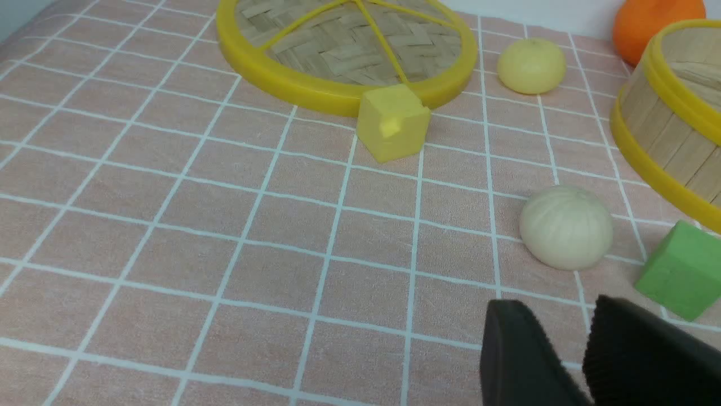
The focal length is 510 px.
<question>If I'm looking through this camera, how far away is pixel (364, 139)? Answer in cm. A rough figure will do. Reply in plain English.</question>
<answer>Pixel (364, 139) sits 38 centimetres from the camera.</answer>
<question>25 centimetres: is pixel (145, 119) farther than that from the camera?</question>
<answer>Yes.</answer>
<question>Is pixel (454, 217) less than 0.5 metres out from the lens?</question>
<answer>Yes.</answer>
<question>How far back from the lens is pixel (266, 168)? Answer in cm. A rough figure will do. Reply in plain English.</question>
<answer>Pixel (266, 168) lies at roughly 34 centimetres from the camera.</answer>
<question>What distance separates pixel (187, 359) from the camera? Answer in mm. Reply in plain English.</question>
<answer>Pixel (187, 359) appears at a camera distance of 238 millimetres.</answer>
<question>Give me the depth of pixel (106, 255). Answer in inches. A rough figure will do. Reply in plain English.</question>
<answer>The distance between the lens and pixel (106, 255) is 11 inches.</answer>
